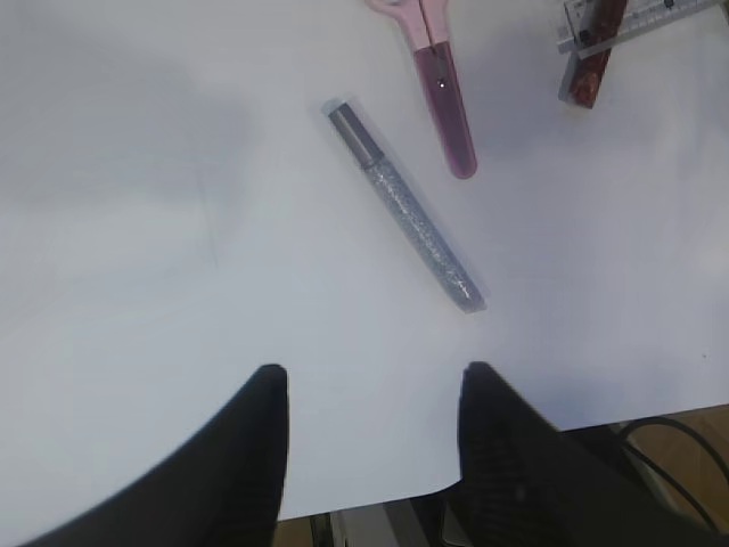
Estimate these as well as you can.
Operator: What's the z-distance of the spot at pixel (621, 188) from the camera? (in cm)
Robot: 31.5 cm.
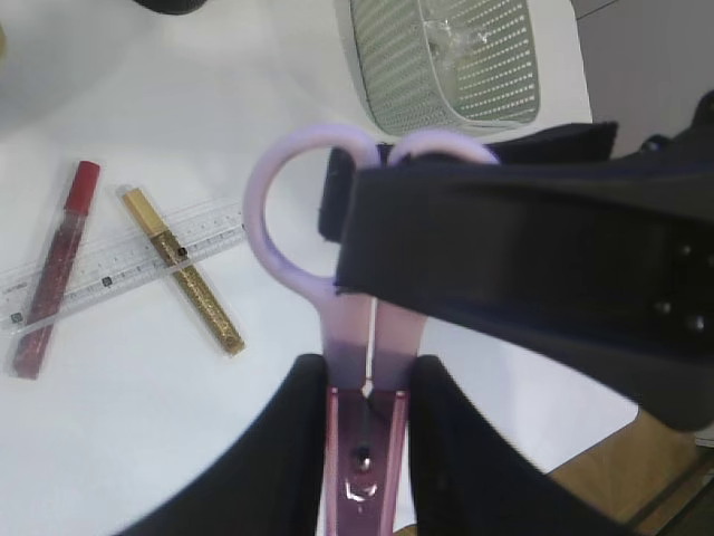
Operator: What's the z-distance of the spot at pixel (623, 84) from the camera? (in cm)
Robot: 104.3 cm.
